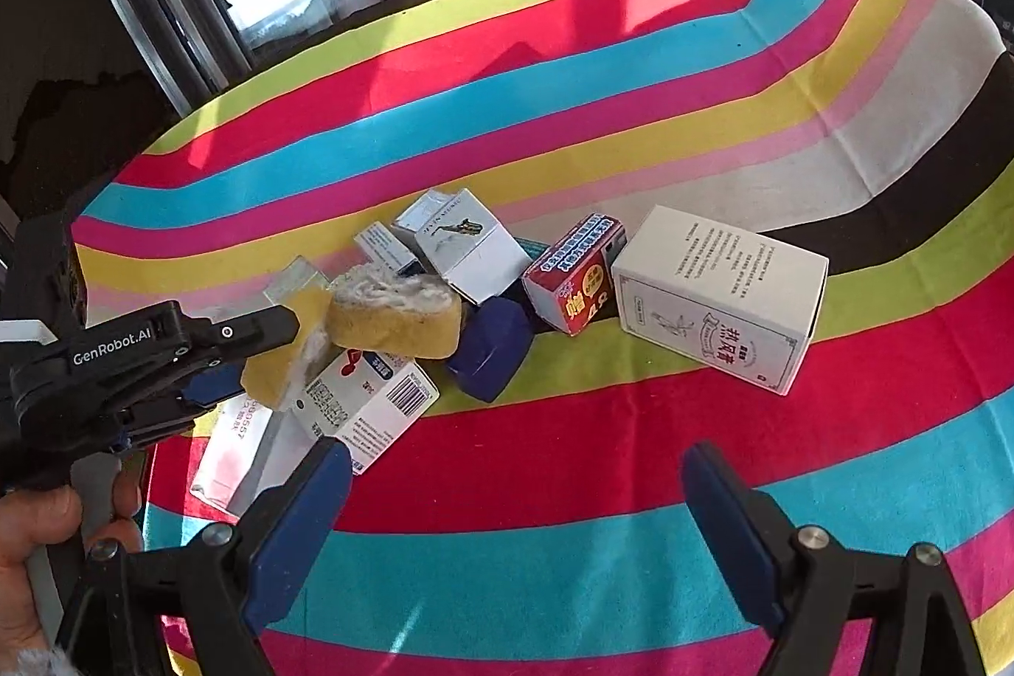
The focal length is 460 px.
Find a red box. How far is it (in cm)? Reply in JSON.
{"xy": [573, 274], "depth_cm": 22.5}
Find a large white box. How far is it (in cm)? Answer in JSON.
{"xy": [721, 296], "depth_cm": 17.9}
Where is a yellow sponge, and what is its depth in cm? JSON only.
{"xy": [391, 313], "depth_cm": 21.2}
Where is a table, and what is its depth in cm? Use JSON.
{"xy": [657, 447], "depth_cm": 19.8}
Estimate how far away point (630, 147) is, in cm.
33.0
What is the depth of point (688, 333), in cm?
20.4
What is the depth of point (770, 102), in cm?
29.2
